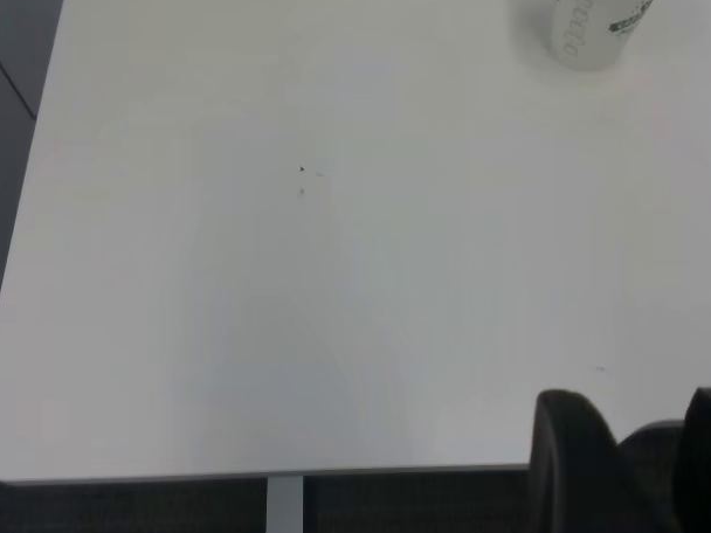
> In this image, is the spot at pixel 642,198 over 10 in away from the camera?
Yep
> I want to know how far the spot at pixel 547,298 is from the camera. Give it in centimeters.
51 cm
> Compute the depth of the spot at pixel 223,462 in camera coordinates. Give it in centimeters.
47 cm
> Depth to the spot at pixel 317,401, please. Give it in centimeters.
49 cm
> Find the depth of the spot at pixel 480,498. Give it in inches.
51 in
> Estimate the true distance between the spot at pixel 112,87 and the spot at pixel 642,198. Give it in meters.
0.44 m
